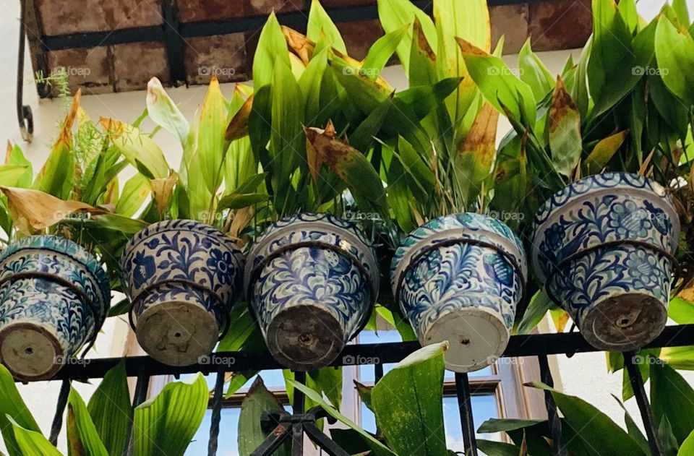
(1) The metal pot holder ring at (x=608, y=245) is how far from the camera? In m, please.
Solution: about 1.74 metres
(2) How far does the camera sit from the pot base at (x=624, y=321)? In m, please.
Solution: about 1.72 metres
(3) Distance of the pot base at (x=624, y=321) relative to the yellowing leaf at (x=564, y=131)? In m, please.
Solution: about 0.35 metres
(4) Give me the direct distance from the pot rim at (x=596, y=190) to the green leaf at (x=285, y=134). In m, please.
Solution: about 0.49 metres
